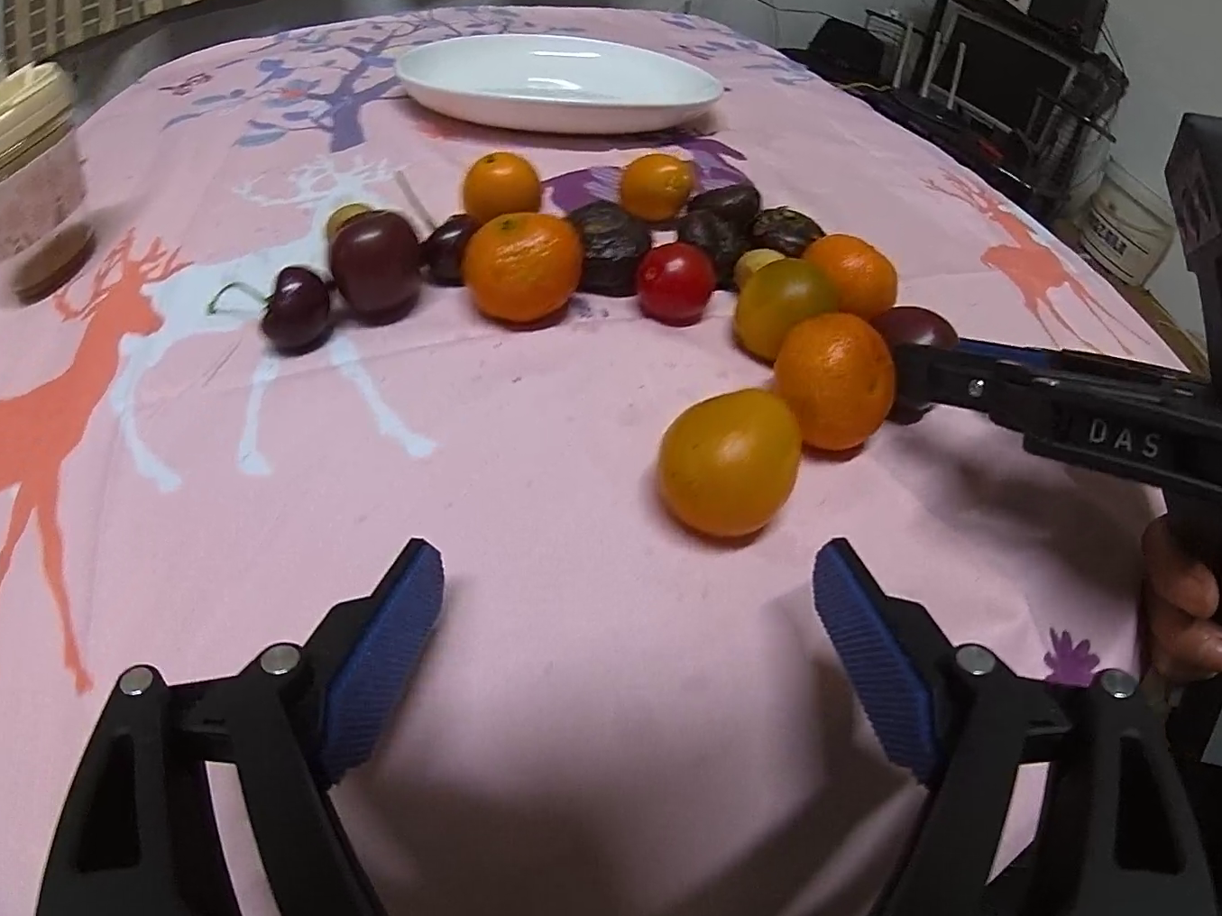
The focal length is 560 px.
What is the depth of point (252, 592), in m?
0.11
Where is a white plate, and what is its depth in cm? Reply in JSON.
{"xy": [561, 84], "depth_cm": 41.7}
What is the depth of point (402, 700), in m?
0.10
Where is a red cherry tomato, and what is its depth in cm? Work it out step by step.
Position in the image: (676, 279)
Endpoints: (662, 321), (688, 244)
Span in pixels = sqrt((688 - 662)^2 + (321 - 244)^2) = 81 px
True span ≈ 3.1 cm
Distance = focal length * true span / span in pixels = 560 * 3.1 / 81 = 21.4 cm
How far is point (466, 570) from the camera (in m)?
0.13
